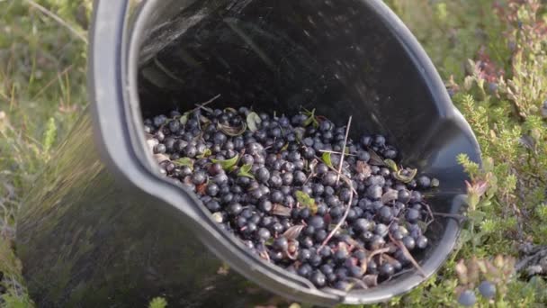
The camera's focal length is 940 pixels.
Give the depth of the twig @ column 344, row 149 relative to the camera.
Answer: 63.4 cm
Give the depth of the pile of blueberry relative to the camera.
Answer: 60.0 cm
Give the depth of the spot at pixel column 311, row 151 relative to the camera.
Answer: 64.2 cm
